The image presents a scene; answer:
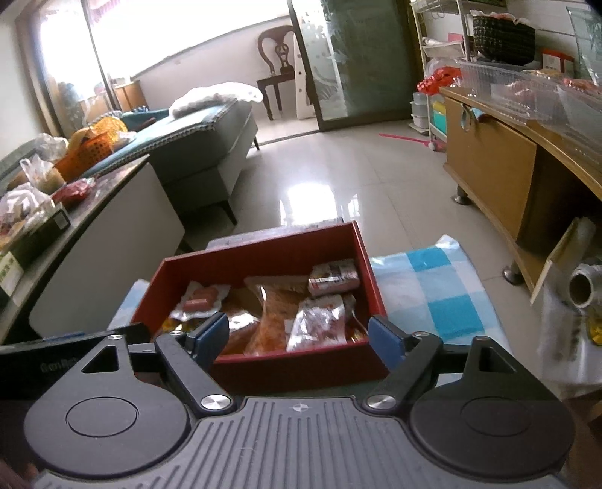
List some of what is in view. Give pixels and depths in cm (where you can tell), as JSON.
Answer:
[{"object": "wooden cabinet", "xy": [500, 177], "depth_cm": 48.9}, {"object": "sofa", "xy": [203, 151], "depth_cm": 81.5}, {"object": "shiny packet", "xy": [320, 324], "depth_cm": 27.2}, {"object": "sausage pack", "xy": [199, 299], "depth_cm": 35.0}, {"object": "metal cylinder", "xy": [583, 286]}]

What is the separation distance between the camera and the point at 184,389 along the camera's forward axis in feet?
0.199

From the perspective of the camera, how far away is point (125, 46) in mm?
1994

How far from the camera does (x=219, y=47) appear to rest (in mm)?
2195

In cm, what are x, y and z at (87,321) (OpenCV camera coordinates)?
(-41.6, 13.1, 42.2)

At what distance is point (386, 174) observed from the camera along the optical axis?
3.555 ft

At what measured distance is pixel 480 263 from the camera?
24.87 inches

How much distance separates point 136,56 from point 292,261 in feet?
10.956

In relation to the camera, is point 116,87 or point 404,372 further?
point 116,87

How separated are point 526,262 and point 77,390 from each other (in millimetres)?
649

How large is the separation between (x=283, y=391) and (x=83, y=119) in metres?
2.476

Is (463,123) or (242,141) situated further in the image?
(242,141)

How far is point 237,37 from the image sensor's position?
213.9cm

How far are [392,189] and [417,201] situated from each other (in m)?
0.131

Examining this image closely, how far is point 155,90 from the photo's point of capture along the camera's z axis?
2.442 meters

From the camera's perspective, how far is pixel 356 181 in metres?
1.093

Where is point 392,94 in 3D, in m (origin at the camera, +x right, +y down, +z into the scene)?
(0.600, -1.049, 1.548)

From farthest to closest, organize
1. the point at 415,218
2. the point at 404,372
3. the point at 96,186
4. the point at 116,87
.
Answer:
the point at 116,87 > the point at 415,218 > the point at 96,186 > the point at 404,372
